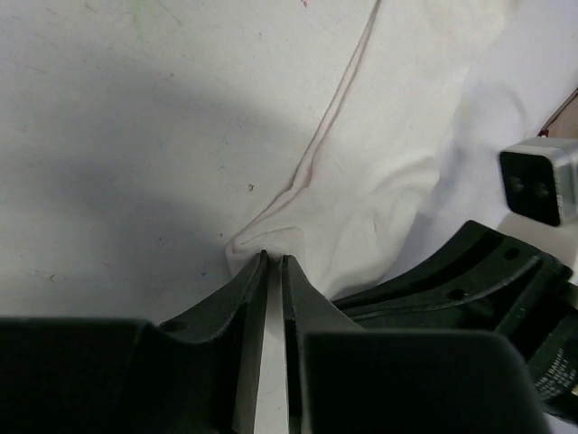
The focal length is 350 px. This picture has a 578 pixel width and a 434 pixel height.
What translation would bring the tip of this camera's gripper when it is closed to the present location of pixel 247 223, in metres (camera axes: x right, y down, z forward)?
(-0.011, -0.016, 0.003)

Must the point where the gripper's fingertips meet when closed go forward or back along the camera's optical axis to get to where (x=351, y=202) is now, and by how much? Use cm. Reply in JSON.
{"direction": "forward", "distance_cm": 4.0}

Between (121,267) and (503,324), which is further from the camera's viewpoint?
(503,324)

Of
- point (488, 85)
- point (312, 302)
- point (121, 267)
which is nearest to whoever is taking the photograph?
point (312, 302)

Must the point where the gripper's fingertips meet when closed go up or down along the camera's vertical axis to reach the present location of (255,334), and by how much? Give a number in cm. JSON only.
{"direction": "down", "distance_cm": 2.4}

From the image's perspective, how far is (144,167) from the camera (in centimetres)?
11.6

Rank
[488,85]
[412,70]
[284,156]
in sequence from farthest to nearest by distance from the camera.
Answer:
[488,85], [412,70], [284,156]

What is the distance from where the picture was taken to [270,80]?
0.450ft

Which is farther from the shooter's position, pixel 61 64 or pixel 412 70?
pixel 412 70

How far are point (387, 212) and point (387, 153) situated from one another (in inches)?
1.44

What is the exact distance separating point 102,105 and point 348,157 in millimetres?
113

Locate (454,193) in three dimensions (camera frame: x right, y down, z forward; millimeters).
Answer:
(134, -20, 282)

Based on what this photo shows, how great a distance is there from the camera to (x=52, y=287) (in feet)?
0.358

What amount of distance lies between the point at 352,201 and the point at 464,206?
0.537 ft

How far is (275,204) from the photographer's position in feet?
0.521

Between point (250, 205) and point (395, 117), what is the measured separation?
0.323 ft

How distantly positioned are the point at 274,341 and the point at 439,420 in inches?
6.58

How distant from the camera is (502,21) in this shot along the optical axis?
0.778 feet

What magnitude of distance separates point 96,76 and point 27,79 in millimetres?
16

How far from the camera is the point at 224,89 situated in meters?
0.126

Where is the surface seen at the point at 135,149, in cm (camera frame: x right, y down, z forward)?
(-4.9, -2.2, 11.2)

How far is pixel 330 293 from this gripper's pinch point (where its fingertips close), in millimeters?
62

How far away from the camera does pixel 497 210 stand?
0.363m

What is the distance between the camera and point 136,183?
116 mm

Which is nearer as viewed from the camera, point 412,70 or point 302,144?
point 302,144

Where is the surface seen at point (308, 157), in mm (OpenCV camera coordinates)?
(9, -28, 162)

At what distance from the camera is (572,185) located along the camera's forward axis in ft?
0.575
